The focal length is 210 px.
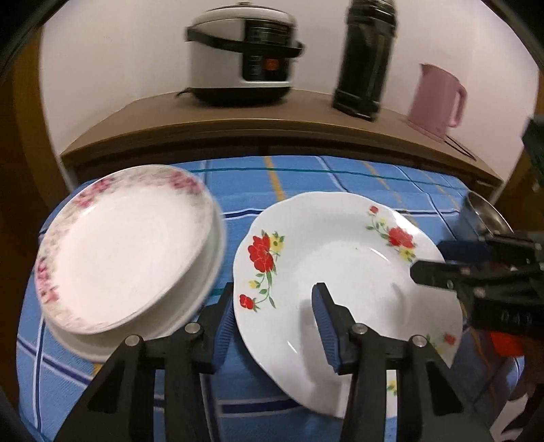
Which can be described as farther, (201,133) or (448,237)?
(201,133)

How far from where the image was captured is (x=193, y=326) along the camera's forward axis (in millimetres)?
75

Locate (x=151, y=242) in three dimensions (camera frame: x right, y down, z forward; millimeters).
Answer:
(-105, 8, 158)

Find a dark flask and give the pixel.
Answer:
[364,58]

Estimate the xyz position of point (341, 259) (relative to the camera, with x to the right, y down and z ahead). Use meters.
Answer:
(0.053, 0.020, 0.157)

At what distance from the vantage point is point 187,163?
245 millimetres

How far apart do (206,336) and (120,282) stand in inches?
4.38

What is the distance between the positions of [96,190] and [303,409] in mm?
261

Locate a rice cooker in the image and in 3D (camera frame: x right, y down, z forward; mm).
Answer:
[241, 54], at (-48, -273, 229)

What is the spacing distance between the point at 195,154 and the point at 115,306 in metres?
0.237

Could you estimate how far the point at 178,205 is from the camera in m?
0.176

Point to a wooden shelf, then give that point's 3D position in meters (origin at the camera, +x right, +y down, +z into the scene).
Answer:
(238,119), at (-0.049, -0.159, 0.257)

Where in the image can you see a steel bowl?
(486,211)

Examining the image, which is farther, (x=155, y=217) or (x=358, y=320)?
(x=155, y=217)

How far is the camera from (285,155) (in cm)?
27.8

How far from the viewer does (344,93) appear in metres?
0.345

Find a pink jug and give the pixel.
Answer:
(437, 99)

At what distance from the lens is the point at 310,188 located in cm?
22.4

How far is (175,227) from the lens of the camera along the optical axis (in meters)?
0.169

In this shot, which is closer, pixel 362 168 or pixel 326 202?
pixel 326 202

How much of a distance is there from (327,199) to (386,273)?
3.16 inches

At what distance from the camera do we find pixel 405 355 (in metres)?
0.060
